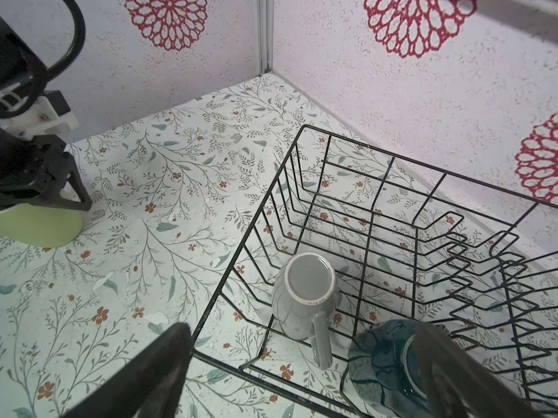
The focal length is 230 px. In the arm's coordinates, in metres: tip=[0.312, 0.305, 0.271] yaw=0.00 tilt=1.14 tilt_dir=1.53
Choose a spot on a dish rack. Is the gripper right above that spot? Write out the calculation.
Dish rack: at (444, 248)
Spot straight below the gripper: (284, 379)
Offset right in the picture ~ 0.284 m
Offset up in the picture ~ 0.183 m
Picture right, in the arm's axes = (cos(yaw), sin(yaw)) = (cos(0.00), sin(0.00)) = (1.000, 0.000)
Picture up, in the arm's axes = (-sin(yaw), cos(yaw)) = (0.000, 1.000)
Move = offset right * picture right + offset up * picture up = 0.284 * (1.000, 0.000) + 0.183 * (0.000, 1.000) = (0.284, 0.183) m
New position = tip + move = (0.312, 0.305) + (0.284, 0.183) = (0.596, 0.488) m
Length of the move = sqrt(0.284**2 + 0.183**2) = 0.338 m
Lined up (within 0.02 m)? 0.338 >= 0.02, so no
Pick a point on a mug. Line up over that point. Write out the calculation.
Mug: at (305, 295)
Spot straight below the gripper: (284, 379)
Offset right in the picture ~ 0.014 m
Offset up in the picture ~ 0.057 m
Picture right, in the arm's axes = (cos(yaw), sin(yaw)) = (cos(0.00), sin(0.00)) = (1.000, 0.000)
Picture up, in the arm's axes = (-sin(yaw), cos(yaw)) = (0.000, 1.000)
Move = offset right * picture right + offset up * picture up = 0.014 * (1.000, 0.000) + 0.057 * (0.000, 1.000) = (0.014, 0.057) m
New position = tip + move = (0.312, 0.305) + (0.014, 0.057) = (0.326, 0.362) m
Length of the move = sqrt(0.014**2 + 0.057**2) = 0.059 m
Lined up before the move (within 0.02 m)? 0.059 >= 0.02, so no
